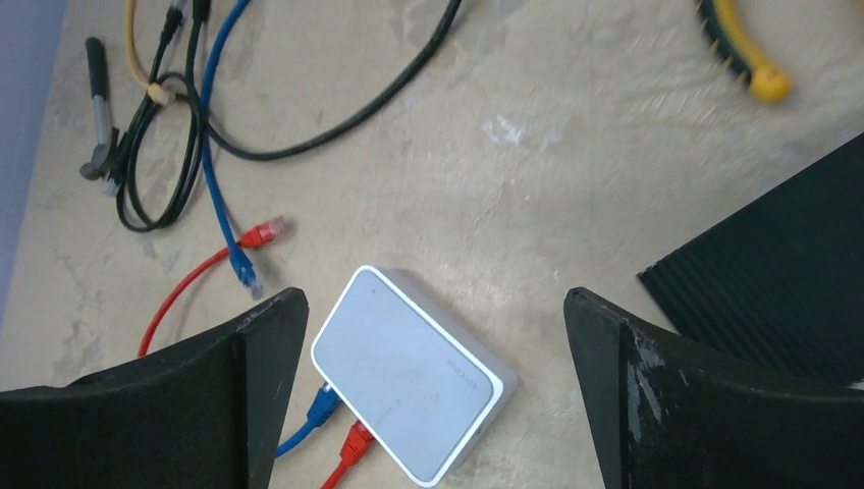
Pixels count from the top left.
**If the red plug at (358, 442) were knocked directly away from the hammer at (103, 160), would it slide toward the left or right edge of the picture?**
right

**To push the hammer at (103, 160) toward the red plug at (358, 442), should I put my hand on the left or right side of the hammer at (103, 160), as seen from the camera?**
left

